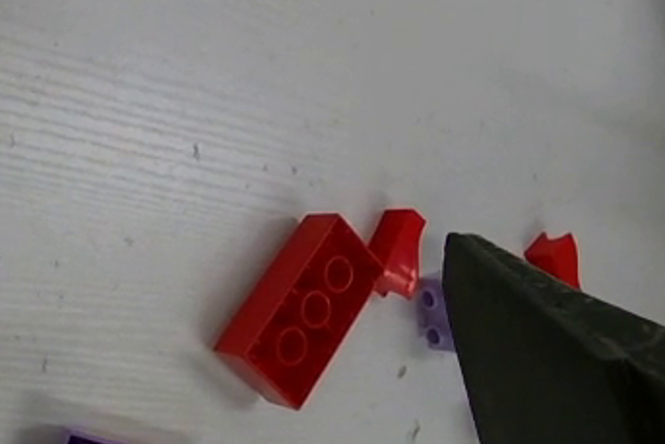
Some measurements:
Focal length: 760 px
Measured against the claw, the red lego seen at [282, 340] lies right.
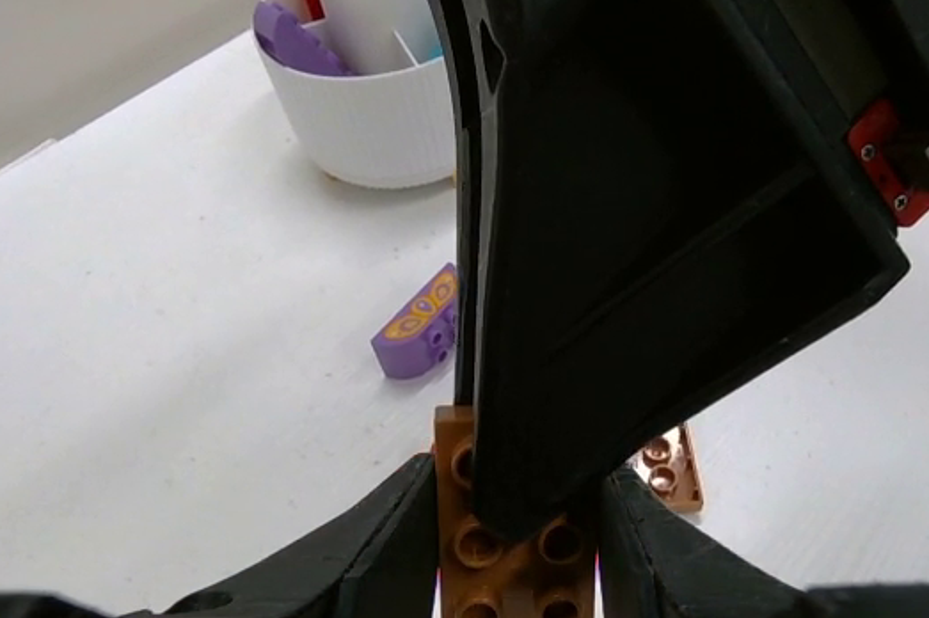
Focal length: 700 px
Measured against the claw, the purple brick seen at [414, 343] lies left.
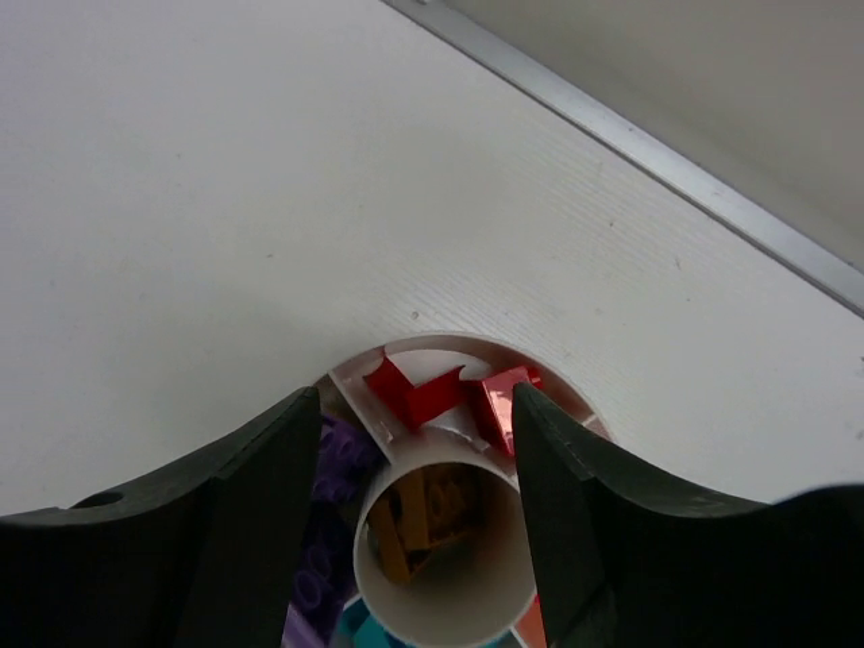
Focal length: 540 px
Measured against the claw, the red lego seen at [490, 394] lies right.
